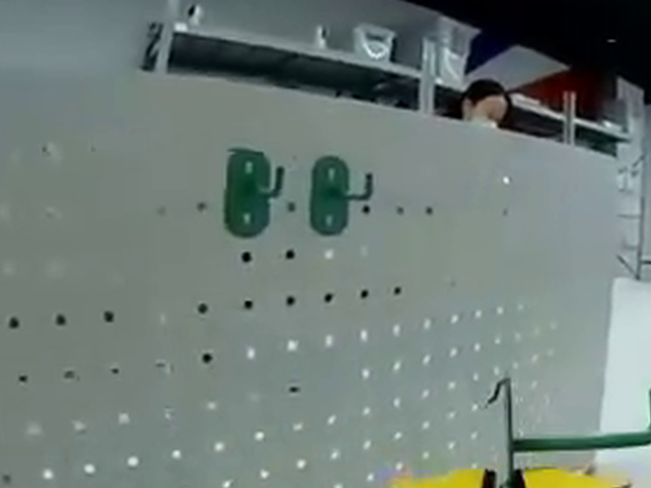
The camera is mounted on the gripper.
I need the actual distance from the surface at (365,379) to the surface at (400,50), not the on-screen one.
=> Estimated: 9.4 ft.
Let me know the depth of the surface at (407,10).
=> It's 10.8 ft away.
For the log: distance between the surface at (584,127) and the surface at (339,33)?
=> About 7.0 ft, straight-line.
What's the length of the vector from the surface at (596,241) to the surface at (346,162)?
=> It's about 1.0 ft.
Quick one: depth of the surface at (346,162)?
=> About 1.0 ft from the camera.
Which object lies further away from the lens, the surface at (584,127) or the surface at (400,50)?
=> Probably the surface at (584,127).
